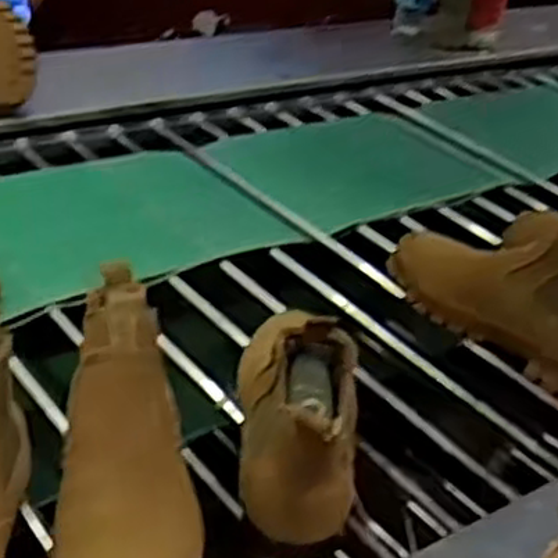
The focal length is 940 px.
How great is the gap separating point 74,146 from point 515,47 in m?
1.077

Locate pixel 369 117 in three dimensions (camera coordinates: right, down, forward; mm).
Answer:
(139, -248, 1488)

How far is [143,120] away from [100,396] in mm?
767

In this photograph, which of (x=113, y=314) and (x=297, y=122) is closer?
(x=113, y=314)

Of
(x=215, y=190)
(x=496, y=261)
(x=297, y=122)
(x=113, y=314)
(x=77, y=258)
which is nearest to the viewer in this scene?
(x=113, y=314)

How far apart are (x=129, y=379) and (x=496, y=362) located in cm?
43.1

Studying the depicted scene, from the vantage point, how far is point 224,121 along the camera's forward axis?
1.401 meters

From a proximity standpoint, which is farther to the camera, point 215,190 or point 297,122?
point 297,122

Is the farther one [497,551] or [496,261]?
[496,261]

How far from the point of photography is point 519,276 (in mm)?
896

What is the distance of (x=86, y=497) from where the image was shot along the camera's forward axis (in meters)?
0.610

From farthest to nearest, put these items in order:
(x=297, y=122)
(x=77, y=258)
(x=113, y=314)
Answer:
1. (x=297, y=122)
2. (x=77, y=258)
3. (x=113, y=314)

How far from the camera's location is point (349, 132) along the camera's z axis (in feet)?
4.794

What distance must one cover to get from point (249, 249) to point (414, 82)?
2.308 ft

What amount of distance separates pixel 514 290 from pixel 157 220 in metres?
0.432

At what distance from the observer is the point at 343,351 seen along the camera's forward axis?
67.1cm

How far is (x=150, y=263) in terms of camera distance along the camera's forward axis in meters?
1.036

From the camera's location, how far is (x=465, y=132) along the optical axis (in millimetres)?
1503

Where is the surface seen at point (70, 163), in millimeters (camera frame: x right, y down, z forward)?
(-276, -153, 1241)

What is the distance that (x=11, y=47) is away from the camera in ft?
4.004

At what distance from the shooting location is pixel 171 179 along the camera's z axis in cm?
120.8

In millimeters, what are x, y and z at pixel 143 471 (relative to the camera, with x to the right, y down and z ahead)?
(-91, 129, 623)

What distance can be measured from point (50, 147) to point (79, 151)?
3.9 centimetres
